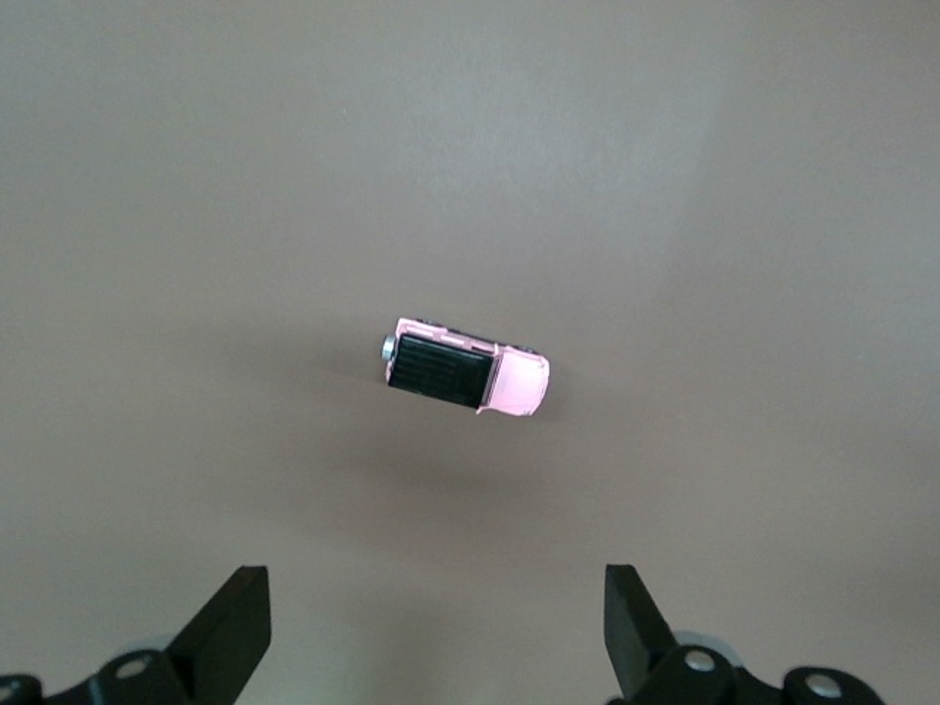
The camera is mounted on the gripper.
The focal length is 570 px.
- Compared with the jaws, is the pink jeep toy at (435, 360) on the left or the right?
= left
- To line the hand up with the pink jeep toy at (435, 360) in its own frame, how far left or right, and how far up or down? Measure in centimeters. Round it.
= left: 2, up: 4
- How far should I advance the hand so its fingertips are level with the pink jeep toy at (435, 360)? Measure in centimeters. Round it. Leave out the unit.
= 27
